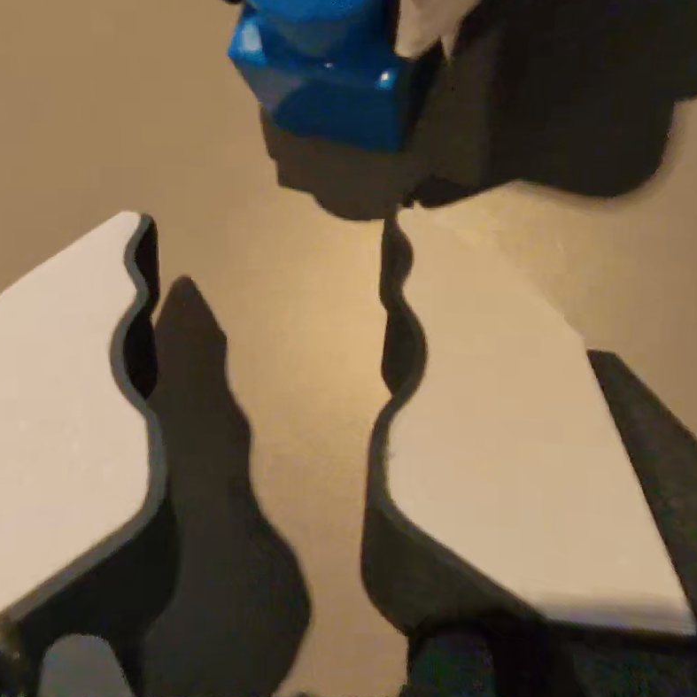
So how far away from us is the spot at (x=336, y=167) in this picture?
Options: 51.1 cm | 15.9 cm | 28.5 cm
15.9 cm
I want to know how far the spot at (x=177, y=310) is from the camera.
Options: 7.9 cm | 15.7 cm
15.7 cm
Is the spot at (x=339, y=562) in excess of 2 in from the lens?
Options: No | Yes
Yes
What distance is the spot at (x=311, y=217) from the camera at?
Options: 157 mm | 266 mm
157 mm
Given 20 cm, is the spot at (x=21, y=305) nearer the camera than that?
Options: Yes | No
Yes
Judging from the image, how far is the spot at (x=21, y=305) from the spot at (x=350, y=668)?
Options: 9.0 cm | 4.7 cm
9.0 cm
